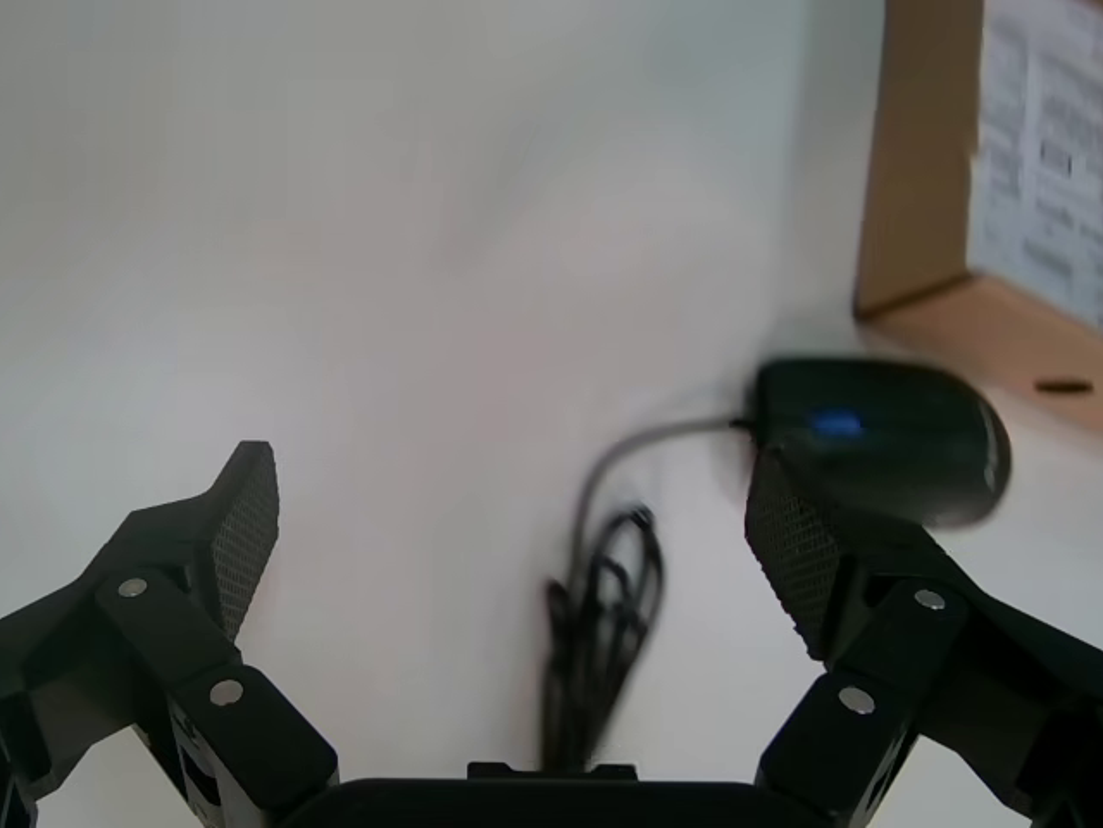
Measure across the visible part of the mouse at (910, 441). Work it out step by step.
Real size: about 9.6 cm
Edges: (753, 401), (1010, 467)
Apparent size = sqrt((1010 - 753)^2 + (467 - 401)^2) = 265 px
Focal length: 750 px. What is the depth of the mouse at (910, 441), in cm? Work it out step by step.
Distance from the camera = focal length * real size / apparent size = 750 * 9.6 / 265 = 27.2 cm
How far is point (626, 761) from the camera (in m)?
0.237
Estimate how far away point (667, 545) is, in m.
0.258
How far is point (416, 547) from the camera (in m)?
0.236
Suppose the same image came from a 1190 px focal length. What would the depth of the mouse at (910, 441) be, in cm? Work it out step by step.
Distance from the camera = focal length * real size / apparent size = 1190 * 9.6 / 265 = 43.1 cm
